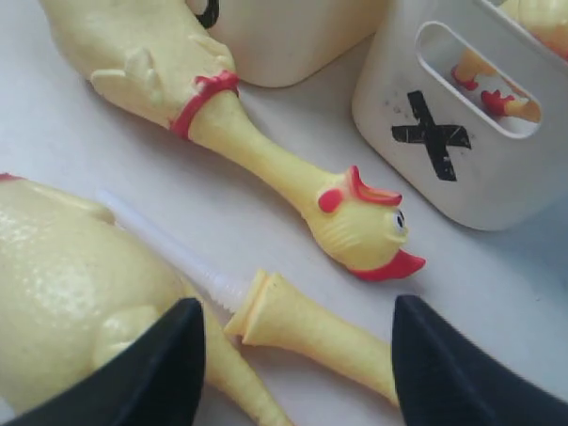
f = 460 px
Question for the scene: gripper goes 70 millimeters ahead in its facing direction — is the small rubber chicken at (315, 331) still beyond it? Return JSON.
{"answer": true}
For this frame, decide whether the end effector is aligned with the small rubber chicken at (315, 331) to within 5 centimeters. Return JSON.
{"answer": false}
